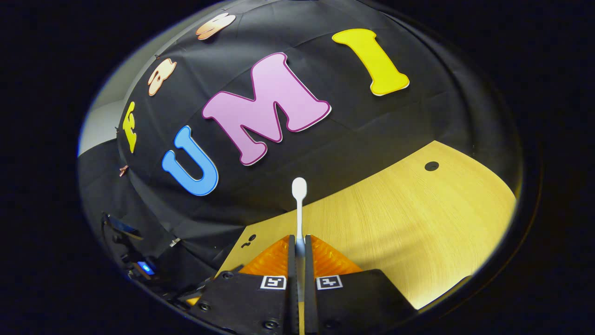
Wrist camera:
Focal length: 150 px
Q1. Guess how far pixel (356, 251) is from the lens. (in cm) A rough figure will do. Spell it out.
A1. thirty-one centimetres

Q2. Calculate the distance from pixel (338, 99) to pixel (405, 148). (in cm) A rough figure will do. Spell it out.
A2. thirty-three centimetres

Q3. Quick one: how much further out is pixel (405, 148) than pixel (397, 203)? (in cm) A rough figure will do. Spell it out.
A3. ten centimetres

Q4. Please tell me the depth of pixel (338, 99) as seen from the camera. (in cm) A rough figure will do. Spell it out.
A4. thirty-eight centimetres

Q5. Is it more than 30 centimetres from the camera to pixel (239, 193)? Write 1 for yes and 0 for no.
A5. 1

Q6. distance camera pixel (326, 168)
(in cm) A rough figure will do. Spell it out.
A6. fifty-two centimetres

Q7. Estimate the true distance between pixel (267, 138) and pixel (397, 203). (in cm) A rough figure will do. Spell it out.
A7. forty-six centimetres

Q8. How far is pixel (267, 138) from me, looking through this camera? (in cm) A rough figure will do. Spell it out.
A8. forty-six centimetres

